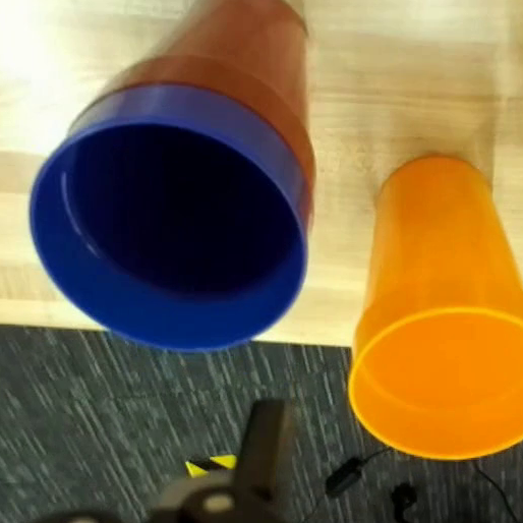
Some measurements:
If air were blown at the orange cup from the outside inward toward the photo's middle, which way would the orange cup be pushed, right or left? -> left
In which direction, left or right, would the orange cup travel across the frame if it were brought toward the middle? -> left
